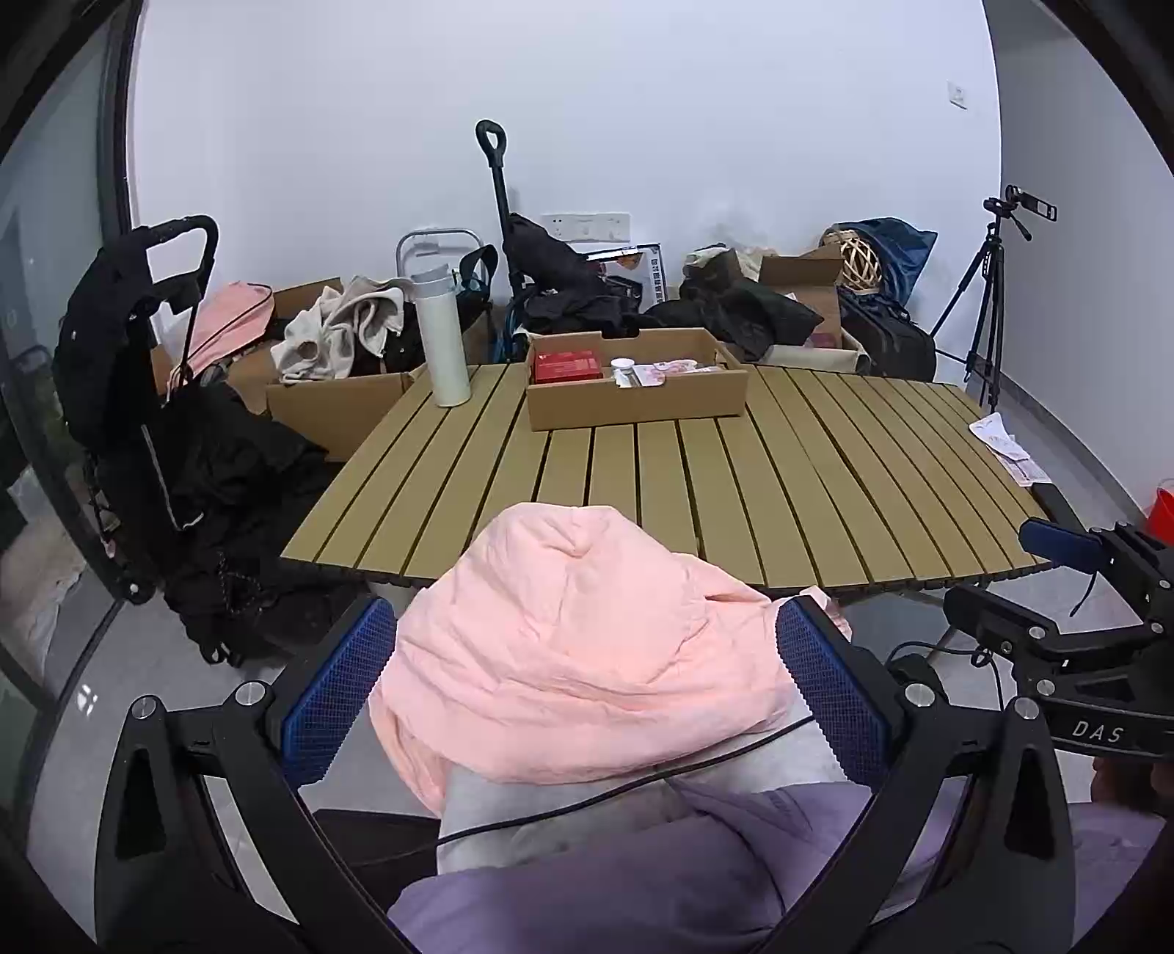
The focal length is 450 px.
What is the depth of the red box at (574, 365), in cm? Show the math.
Physical size ≈ 10.6 cm
Opposite edges: (533, 369), (599, 364)
Apparent size = √((599 - 533)² + (369 - 364)²) = 66 px
Distance from the camera = focal length · physical size / apparent size = 450 · 10.6 / 66 = 72.3 cm
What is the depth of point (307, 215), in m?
1.134
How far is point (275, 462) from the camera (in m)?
0.719
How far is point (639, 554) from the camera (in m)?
0.320
